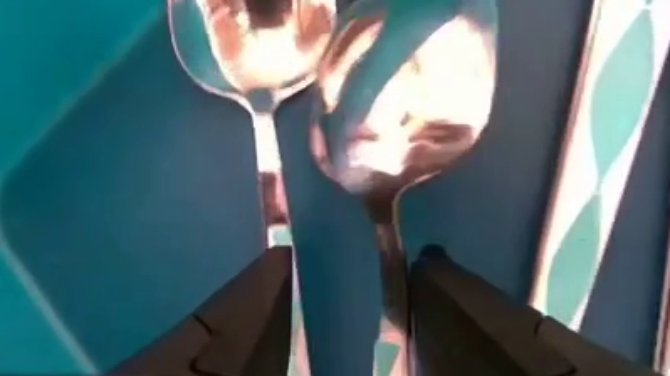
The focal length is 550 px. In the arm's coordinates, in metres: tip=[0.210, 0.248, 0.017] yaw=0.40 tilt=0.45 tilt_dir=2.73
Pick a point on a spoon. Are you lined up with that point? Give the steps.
Spoon: at (405, 66)
Spot straight below the gripper: (362, 259)
Offset right in the picture ≈ 0.011 m
Offset up in the picture ≈ 0.040 m
Picture right, in the arm's axes = (cos(yaw), sin(yaw)) = (cos(0.40), sin(0.40)) = (0.921, 0.389)
Picture up, in the arm's axes = (-sin(yaw), cos(yaw)) = (-0.389, 0.921)
Move = offset right * picture right + offset up * picture up = 0.011 * (0.921, 0.389) + 0.040 * (-0.389, 0.921) = (-0.005, 0.041) m
New position = tip + move = (0.210, 0.248) + (-0.005, 0.041) = (0.205, 0.289) m
Distance to move = sqrt((-0.005)^2 + 0.041^2) = 0.041 m
Lined up (within 0.02 m)? 0.041 >= 0.02, so no
